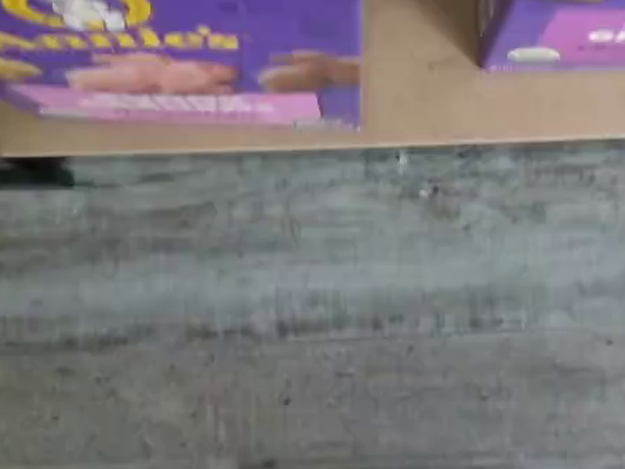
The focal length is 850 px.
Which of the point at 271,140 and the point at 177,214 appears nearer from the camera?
the point at 271,140

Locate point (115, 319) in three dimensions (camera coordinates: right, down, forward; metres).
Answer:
(-0.102, 0.045, 0.453)

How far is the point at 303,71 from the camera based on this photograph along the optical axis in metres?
0.270

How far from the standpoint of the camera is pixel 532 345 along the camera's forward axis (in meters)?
0.433

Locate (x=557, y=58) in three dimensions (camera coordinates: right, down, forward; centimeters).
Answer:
(10.1, -7.2, 35.1)

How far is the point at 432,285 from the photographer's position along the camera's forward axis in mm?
440

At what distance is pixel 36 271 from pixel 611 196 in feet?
0.991

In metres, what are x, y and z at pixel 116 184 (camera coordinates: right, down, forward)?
(-0.102, -0.026, 0.459)

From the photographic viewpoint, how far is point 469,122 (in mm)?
376

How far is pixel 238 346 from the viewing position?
1.463 ft

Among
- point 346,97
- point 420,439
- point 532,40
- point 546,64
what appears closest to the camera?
point 346,97

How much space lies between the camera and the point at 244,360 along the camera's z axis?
0.445 metres

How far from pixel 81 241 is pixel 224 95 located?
0.185 meters

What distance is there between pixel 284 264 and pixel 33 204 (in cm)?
13.5

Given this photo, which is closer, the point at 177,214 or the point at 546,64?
the point at 546,64

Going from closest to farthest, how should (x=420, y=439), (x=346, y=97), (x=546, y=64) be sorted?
1. (x=346, y=97)
2. (x=546, y=64)
3. (x=420, y=439)

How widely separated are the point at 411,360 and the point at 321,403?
0.052 m

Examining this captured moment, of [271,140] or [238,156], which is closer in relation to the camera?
[271,140]

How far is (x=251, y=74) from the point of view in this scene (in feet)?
0.897

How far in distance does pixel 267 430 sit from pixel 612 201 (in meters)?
0.215

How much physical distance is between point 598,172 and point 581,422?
0.130 m

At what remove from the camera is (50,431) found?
0.450 metres

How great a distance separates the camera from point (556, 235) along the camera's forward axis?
437 mm
